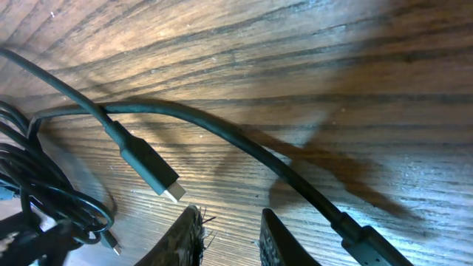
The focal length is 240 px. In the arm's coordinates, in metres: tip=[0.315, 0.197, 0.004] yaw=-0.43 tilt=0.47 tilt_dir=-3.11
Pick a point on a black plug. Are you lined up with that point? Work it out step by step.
Black plug: pixel (150, 165)
Going straight down, the gripper lands at: (246, 197)
Error right in the image ~ -0.032 m
Error up in the image ~ 0.022 m
Image right, in the arm's axes = (cos(yaw), sin(yaw)) = (cos(-0.43), sin(-0.43)) = (0.909, -0.417)
Image up, in the arm's axes = (-sin(yaw), cos(yaw)) = (0.417, 0.909)
Move = error right * image right + error up * image up = -0.032 * (0.909, -0.417) + 0.022 * (0.417, 0.909) = (-0.020, 0.033) m
Goal = tip + move = (0.315, 0.197) + (-0.020, 0.033) = (0.295, 0.230) m
Distance to move = sqrt((-0.020)**2 + 0.033**2) = 0.039 m
Lined up (within 0.02 m)? 0.039 >= 0.02, so no
